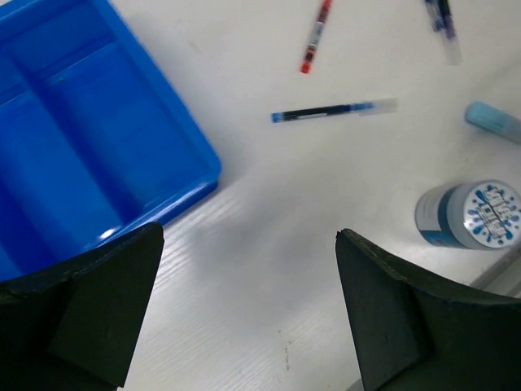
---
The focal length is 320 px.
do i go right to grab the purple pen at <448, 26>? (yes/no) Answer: yes
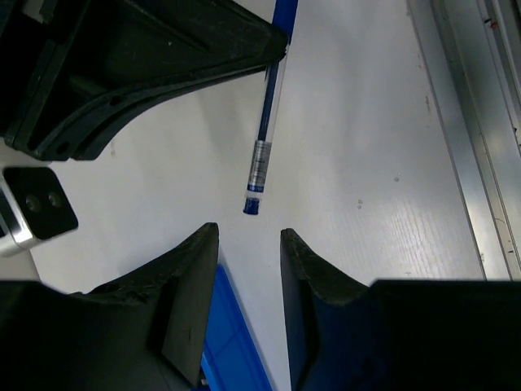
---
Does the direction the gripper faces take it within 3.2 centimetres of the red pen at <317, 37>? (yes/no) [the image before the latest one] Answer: no
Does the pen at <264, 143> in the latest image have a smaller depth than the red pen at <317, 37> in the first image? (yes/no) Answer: yes
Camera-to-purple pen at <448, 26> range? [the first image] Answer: about 36.7 centimetres
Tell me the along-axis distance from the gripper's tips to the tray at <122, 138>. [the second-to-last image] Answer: about 16.1 centimetres
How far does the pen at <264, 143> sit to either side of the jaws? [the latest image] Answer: 0.7 centimetres right
